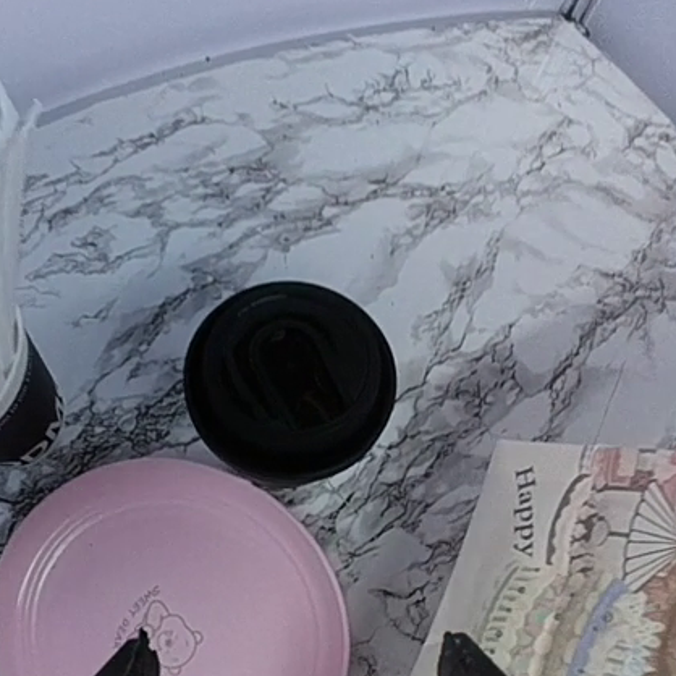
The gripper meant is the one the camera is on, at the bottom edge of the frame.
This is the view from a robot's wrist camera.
the pink plate at pixel x=170, y=549 lateral offset relative to the gripper:
left: 2.8 inches
axial distance tip to the pink plate at pixel x=170, y=549:
6.5 inches
